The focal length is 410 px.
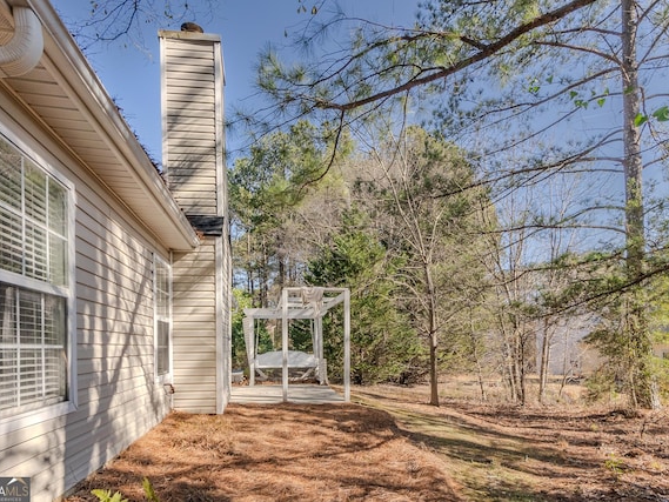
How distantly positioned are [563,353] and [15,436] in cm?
1275

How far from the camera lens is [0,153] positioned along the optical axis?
2.14 m

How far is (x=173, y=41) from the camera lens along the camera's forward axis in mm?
5912

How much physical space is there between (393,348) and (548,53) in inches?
326

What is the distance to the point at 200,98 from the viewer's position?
599 cm

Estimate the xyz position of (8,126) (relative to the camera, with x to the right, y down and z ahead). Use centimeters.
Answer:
(-173, -66, 217)

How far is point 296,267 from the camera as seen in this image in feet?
55.8

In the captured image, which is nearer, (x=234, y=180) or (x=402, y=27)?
(x=402, y=27)

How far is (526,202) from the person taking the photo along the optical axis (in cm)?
981

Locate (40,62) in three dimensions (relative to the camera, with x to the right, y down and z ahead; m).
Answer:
(-1.31, -0.84, 1.83)

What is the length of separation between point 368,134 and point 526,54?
2240mm

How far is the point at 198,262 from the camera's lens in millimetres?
5755

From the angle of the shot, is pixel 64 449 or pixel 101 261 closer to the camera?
pixel 64 449

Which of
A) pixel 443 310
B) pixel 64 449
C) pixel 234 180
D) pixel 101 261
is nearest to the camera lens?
pixel 64 449

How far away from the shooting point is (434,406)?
8297mm

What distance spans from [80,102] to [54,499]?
7.68 ft

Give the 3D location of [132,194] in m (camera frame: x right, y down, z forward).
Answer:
(-1.84, -0.51, 3.73)

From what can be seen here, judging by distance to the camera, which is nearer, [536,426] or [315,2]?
[315,2]

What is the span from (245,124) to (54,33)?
8.34 feet

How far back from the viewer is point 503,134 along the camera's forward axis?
19.5 ft

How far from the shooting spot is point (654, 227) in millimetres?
5504

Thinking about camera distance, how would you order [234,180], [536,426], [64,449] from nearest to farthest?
[64,449]
[536,426]
[234,180]

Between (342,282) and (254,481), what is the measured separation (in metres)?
7.63
